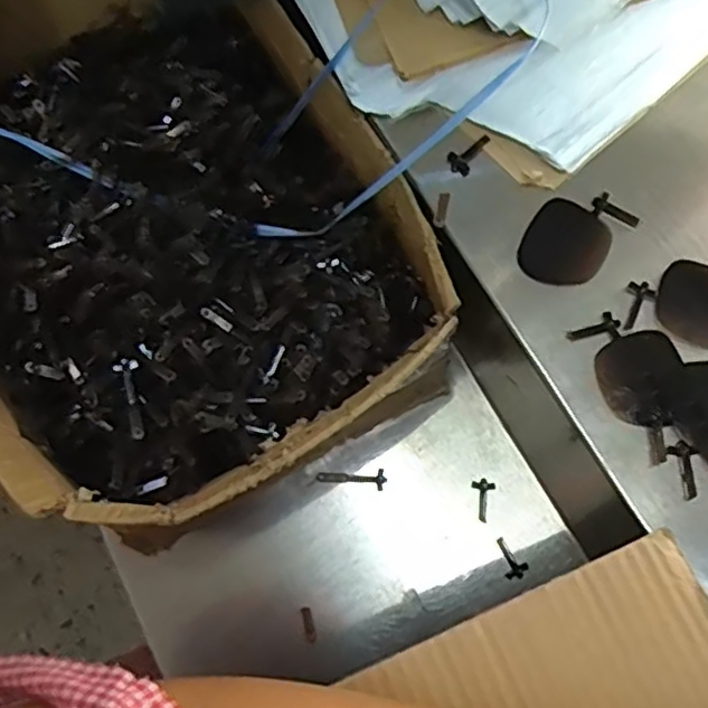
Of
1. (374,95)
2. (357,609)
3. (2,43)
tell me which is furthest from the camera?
(2,43)

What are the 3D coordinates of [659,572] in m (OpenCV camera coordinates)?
(0.143, 0.102, 0.333)

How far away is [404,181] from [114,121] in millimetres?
216

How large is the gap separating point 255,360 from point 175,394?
5.5cm

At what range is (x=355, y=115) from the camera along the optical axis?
47.1 cm

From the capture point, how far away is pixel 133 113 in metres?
0.501

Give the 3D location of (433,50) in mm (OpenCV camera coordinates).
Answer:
(50, -190, 447)

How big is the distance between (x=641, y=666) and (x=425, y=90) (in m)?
0.342

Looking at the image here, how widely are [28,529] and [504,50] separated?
119.7cm

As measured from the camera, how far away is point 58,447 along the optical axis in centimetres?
47.4

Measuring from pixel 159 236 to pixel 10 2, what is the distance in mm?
265

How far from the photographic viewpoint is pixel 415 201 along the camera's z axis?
0.443m

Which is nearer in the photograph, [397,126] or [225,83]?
[397,126]

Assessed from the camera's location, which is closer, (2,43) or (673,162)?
(673,162)

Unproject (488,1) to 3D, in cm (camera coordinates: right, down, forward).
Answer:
(8.1, -21.2, 42.8)

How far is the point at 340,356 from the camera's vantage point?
1.534 feet

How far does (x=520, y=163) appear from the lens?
1.439 ft

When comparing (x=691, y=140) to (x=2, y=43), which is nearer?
(x=691, y=140)

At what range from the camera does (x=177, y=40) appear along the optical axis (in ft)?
1.923

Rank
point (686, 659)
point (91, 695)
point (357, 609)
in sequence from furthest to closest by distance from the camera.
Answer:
1. point (357, 609)
2. point (686, 659)
3. point (91, 695)

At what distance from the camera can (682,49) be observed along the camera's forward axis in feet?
1.500

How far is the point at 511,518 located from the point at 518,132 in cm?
26.7

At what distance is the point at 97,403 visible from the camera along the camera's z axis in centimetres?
46.4
